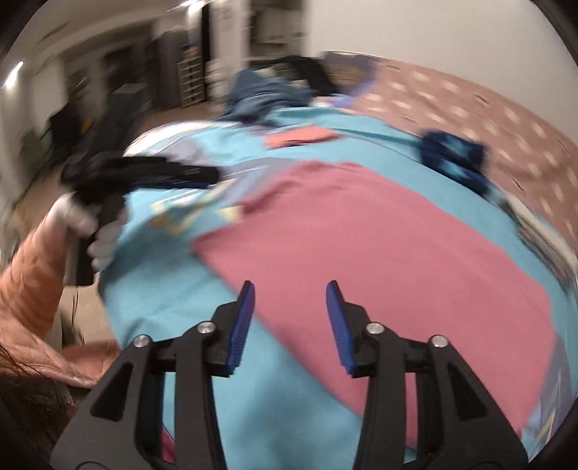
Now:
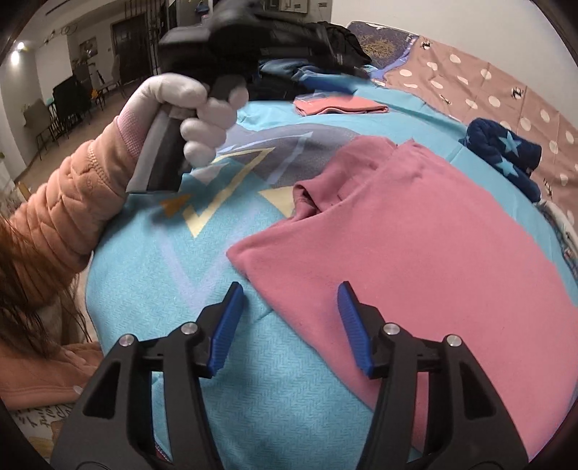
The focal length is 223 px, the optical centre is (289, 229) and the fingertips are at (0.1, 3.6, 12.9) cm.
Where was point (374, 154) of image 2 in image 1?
[309, 176]
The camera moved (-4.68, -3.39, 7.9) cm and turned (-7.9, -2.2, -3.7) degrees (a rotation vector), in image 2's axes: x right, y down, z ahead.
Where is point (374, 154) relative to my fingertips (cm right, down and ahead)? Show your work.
Same point in image 1: (309, 176)
Lens distortion: too large to triangulate
Estimated depth ≈ 19.7 cm
Right of the camera ≈ 8.3 cm
Down from the camera ≈ -7.3 cm
Offset = (right, down, depth) - fingertips = (8.3, -7.3, 19.7) - (0.1, 3.6, 12.9) = (8.2, -10.9, 6.8) cm
Between the fingers? no
